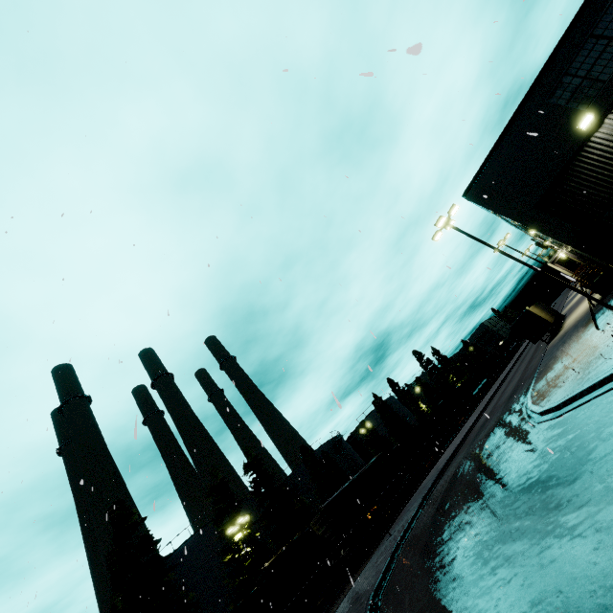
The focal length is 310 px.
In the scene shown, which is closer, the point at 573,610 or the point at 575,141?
the point at 573,610

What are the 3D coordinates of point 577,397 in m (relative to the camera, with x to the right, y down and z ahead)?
(9.90, 3.31, 11.22)

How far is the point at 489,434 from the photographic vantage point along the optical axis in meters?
21.9

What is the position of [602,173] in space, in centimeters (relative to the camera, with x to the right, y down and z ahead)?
(1062, -475, 1098)

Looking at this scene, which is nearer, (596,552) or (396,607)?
(596,552)

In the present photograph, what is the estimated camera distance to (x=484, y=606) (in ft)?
21.5

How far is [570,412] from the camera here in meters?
11.3

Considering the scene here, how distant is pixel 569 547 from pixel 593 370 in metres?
8.76

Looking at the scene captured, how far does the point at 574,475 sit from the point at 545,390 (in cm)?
1061

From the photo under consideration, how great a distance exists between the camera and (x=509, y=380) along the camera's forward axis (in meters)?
41.4

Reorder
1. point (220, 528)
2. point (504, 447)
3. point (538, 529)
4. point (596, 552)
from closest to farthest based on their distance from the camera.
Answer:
1. point (596, 552)
2. point (538, 529)
3. point (504, 447)
4. point (220, 528)

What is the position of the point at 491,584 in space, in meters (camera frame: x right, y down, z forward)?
(4.20, 6.30, 6.94)

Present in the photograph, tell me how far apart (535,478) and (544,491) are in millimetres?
1361

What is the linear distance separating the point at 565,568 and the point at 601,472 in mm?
2459

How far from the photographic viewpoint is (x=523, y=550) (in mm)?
6918

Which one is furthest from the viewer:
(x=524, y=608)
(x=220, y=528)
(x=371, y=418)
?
(x=371, y=418)

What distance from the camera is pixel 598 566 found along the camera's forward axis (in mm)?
4770

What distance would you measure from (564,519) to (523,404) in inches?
628

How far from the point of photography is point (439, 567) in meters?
10.6

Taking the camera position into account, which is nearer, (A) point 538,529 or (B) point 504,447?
(A) point 538,529

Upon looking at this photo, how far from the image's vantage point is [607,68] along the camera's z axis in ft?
35.3

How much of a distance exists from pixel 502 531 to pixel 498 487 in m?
3.76

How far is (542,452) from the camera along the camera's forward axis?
1056 cm
